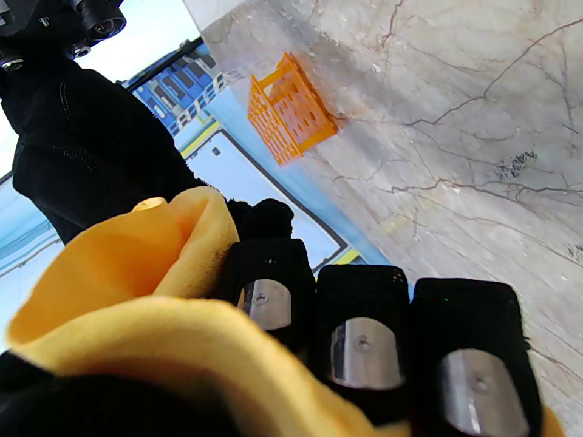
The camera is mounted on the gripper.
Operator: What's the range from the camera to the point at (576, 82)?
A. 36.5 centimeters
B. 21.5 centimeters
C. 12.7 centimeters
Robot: C
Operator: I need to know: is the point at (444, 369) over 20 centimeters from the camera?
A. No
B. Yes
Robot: A
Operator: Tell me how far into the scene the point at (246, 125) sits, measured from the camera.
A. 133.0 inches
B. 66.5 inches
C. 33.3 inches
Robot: C
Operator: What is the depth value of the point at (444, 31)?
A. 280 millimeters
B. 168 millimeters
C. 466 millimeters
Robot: B
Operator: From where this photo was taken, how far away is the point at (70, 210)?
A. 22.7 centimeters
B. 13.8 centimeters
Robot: B
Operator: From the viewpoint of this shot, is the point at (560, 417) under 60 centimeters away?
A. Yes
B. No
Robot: A
